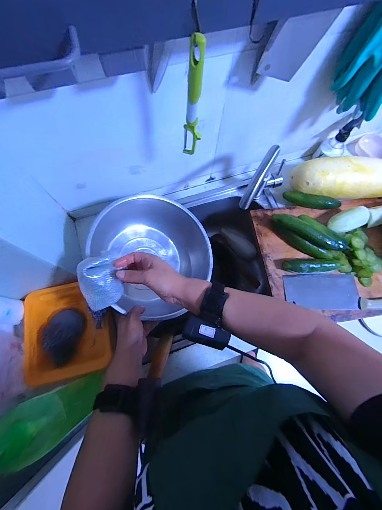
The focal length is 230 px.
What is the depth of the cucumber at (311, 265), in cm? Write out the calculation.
Endpoints: (282, 266), (340, 266)
Real span ≈ 14.6 cm
Span in the image = 340 − 282 = 58 px
Distance = focal length × real span ÷ span in the image = 230 × 14.6 ÷ 58 = 57.9 cm
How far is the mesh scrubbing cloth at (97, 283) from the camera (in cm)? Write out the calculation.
Endpoints: (94, 256), (102, 310)
Real span ≈ 9.8 cm
Span in the image = √((102 − 94)² + (310 − 256)²) = 55 px
Distance = focal length × real span ÷ span in the image = 230 × 9.8 ÷ 55 = 41.0 cm
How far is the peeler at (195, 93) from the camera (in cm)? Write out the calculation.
Endpoints: (197, 32), (191, 154)
Real span ≈ 19.2 cm
Span in the image = √((197 − 191)² + (154 − 32)²) = 122 px
Distance = focal length × real span ÷ span in the image = 230 × 19.2 ÷ 122 = 36.2 cm
